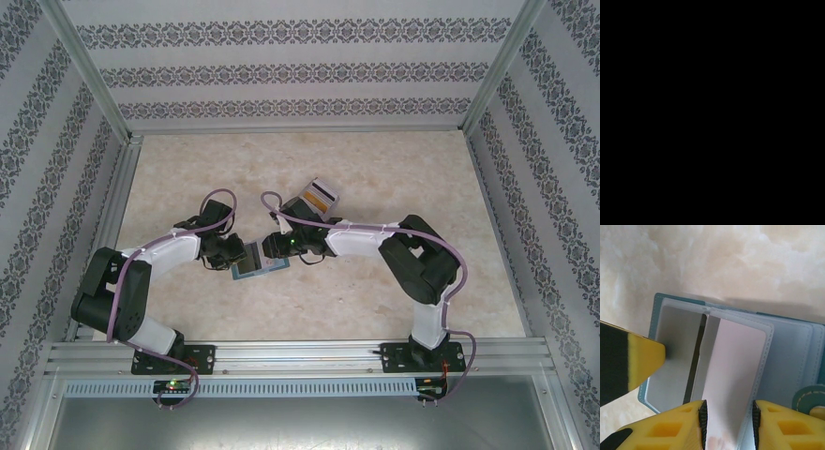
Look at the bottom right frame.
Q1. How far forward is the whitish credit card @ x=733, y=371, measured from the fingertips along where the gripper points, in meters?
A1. 0.021 meters

